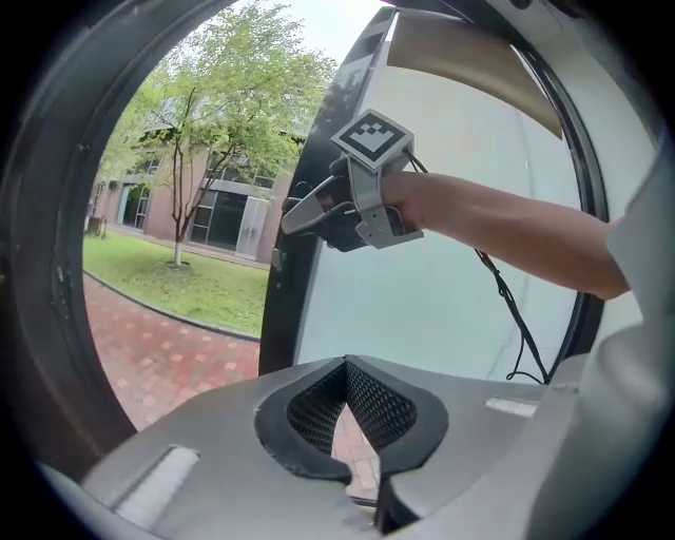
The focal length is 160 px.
From the lens, the brick building at 211,200 is about 5.3 metres away.
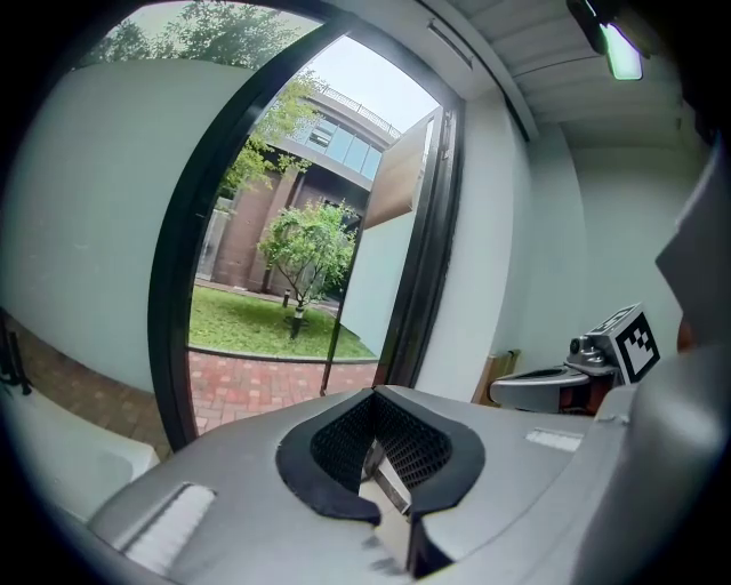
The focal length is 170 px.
From the lens, the open door panel at 382,263 is about 1.0 metres away.
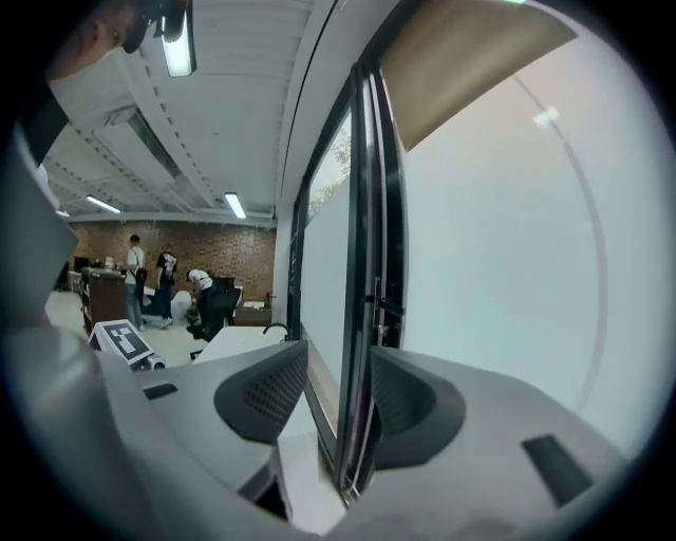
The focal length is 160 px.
From the lens, the spot at 351,271 is about 0.5 metres away.
